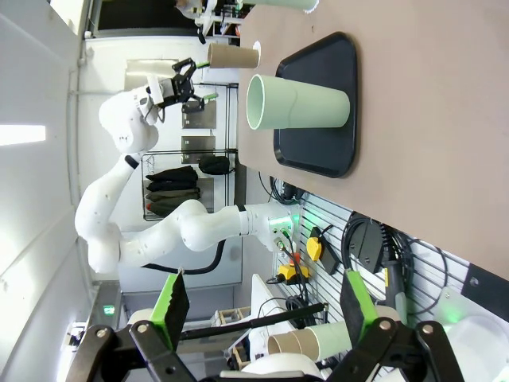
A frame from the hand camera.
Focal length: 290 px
Q: Could you figure out which of the mint green cup seen at x=280, y=103 and the tan cup seen at x=223, y=56 is farther away?
A: The tan cup is farther.
Q: How long does the mint green cup seen at x=280, y=103 measure from end to end?
A: Somewhere around 17.4 cm.
Q: In the actual world, the mint green cup seen at x=280, y=103 is how far from the tan cup seen at x=223, y=56?
A: Approximately 52.9 cm.
